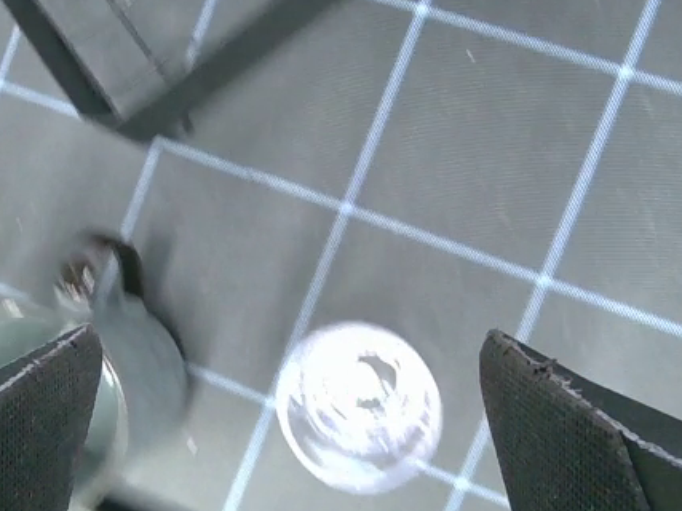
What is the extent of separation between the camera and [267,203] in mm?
327

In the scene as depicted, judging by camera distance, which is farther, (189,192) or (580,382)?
(189,192)

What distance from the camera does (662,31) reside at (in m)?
0.311

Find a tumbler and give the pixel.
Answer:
[358, 408]

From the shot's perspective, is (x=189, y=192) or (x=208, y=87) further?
(x=189, y=192)

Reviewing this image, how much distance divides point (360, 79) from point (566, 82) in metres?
0.101

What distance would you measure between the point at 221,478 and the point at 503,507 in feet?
0.474

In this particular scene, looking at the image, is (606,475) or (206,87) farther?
(206,87)

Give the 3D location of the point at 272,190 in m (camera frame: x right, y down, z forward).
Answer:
(-0.036, -0.034, 0.327)

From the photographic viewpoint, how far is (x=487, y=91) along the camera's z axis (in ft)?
1.043

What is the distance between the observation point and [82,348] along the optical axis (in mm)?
133

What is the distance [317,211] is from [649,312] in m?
0.168

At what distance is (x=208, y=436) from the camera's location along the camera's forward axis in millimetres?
326

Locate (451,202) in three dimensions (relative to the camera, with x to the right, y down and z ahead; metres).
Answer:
(0.055, -0.027, 0.318)

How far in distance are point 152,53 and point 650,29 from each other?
25.3cm

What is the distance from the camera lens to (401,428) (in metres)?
0.311

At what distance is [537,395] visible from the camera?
11.6 cm

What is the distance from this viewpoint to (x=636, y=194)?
12.18 inches
